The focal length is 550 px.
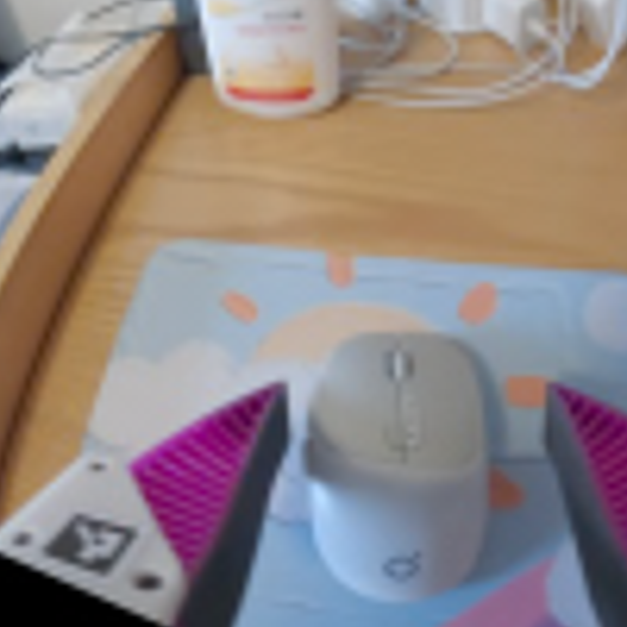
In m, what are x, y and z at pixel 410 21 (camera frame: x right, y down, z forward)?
(0.072, -0.227, 0.382)

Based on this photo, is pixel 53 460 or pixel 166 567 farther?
pixel 53 460

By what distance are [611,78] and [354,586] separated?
36.9 cm

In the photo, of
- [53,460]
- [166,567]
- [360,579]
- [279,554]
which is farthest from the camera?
[53,460]

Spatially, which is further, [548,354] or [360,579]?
[548,354]

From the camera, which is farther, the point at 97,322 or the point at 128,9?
the point at 128,9

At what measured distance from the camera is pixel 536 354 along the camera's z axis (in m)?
0.232

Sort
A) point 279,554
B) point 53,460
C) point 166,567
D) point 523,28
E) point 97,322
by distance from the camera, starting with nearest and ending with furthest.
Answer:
point 166,567
point 279,554
point 53,460
point 97,322
point 523,28

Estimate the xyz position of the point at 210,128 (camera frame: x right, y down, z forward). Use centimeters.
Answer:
(-7.0, -11.6, 33.7)

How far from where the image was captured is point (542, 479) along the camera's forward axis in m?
0.204

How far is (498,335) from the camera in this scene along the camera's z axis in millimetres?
240

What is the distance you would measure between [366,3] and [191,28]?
0.476 feet

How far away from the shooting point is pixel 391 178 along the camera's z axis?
0.976 ft

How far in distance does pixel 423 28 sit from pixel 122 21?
367 mm

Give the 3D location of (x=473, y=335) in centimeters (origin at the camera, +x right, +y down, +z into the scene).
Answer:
(7.1, 1.1, 24.2)

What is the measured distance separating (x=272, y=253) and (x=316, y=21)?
132mm

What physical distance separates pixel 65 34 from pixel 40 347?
0.383 m

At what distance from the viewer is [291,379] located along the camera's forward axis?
242 mm

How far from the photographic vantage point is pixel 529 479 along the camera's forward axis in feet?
0.671

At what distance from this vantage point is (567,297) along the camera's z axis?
24.5cm

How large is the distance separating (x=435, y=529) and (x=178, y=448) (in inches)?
3.27

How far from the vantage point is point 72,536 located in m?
0.090

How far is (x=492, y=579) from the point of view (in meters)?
0.186
